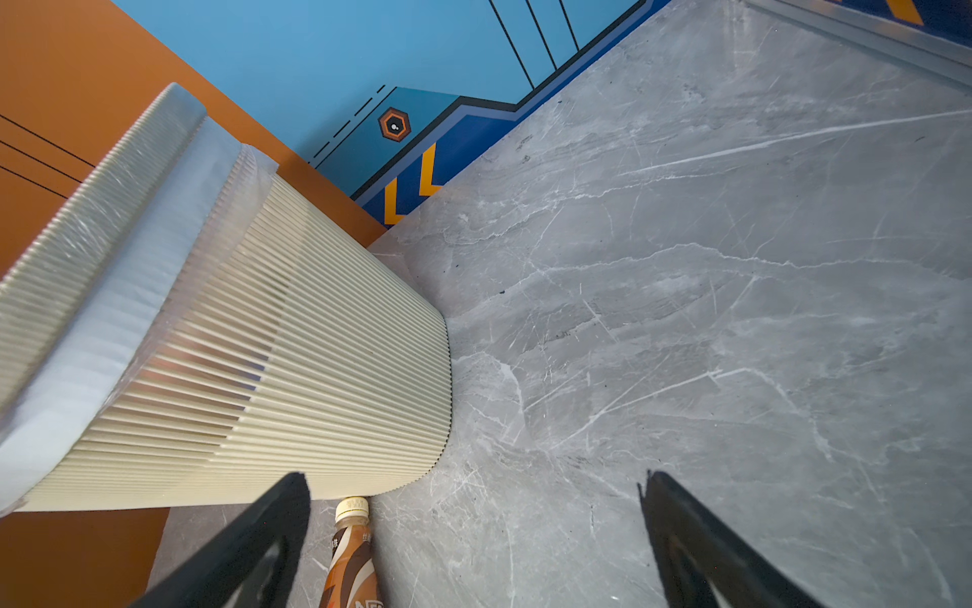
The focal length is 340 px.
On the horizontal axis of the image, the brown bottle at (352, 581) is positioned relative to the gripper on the left.
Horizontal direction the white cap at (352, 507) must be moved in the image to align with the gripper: right.
